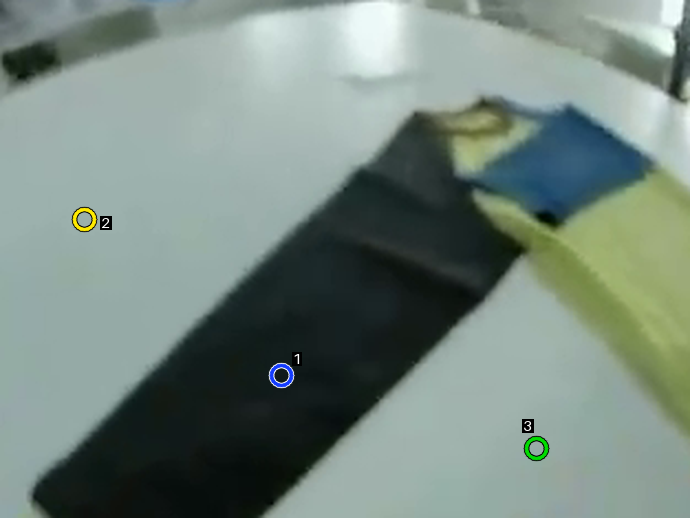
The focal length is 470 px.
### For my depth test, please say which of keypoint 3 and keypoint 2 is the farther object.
Keypoint 2 is further away.

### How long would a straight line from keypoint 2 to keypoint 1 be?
It's about 22.4 cm.

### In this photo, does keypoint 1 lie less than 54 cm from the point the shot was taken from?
yep

